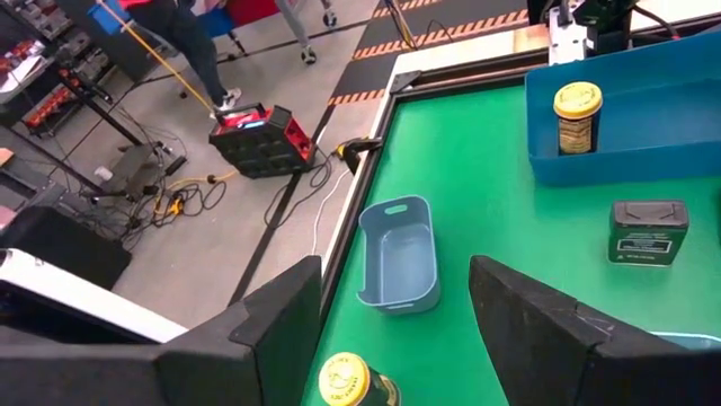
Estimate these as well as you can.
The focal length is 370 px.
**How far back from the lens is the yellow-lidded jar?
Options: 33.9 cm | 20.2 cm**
33.9 cm

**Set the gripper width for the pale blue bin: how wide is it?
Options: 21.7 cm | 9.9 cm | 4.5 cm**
9.9 cm

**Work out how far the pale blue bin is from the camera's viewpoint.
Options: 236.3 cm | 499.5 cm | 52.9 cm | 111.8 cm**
52.9 cm

